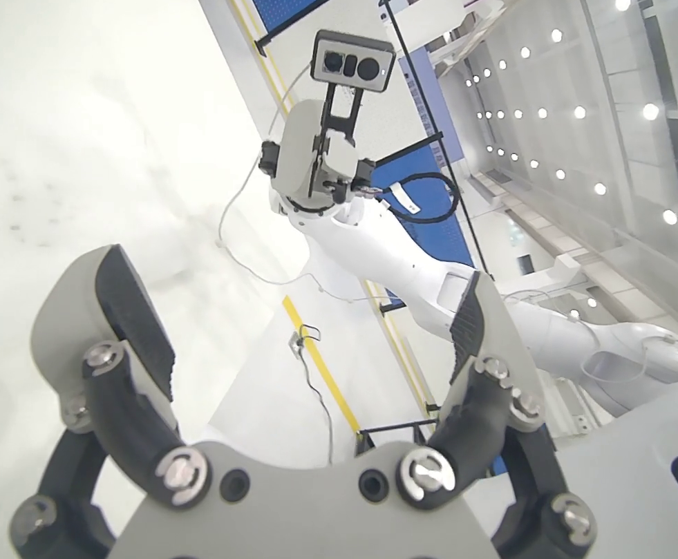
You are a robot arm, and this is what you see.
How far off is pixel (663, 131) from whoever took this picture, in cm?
467.0 cm.

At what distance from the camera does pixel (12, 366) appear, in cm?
19.7 cm.

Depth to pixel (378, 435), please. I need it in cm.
268.9 cm.

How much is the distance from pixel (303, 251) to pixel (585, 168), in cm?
757.7 cm.

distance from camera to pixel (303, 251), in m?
0.727 m.

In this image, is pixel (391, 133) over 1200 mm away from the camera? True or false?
True.

